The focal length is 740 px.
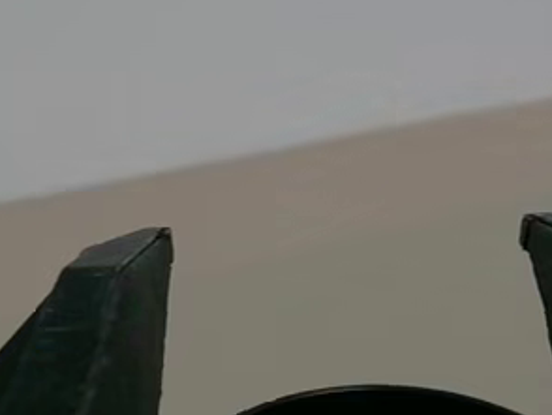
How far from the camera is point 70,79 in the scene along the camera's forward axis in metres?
0.562

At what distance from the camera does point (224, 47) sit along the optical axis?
0.592m

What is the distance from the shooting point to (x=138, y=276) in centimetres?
8.2

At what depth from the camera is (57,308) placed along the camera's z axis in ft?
0.238

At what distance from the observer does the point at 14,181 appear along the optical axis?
577 millimetres

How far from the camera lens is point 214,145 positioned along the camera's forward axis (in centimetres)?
62.0

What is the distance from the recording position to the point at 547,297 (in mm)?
101

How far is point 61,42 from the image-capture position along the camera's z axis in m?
0.550
